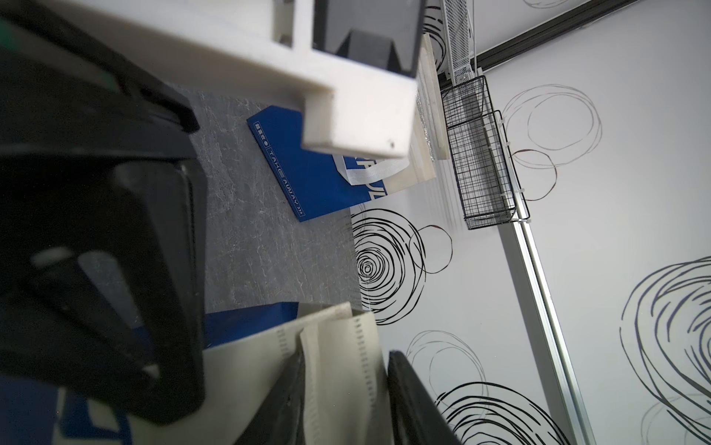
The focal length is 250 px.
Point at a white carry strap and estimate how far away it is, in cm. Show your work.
Location: (359, 177)
Edge pixels: (337, 169), (398, 171)
Apparent span = √((398 − 337)² + (171 − 169)²) = 61 px
True span ≈ 10.0 cm
Depth = focal length × true span / apparent span = 250 × 10.0 / 61 = 41.0 cm
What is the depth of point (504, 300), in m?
0.59
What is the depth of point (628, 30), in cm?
55.0
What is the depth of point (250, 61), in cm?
5.8
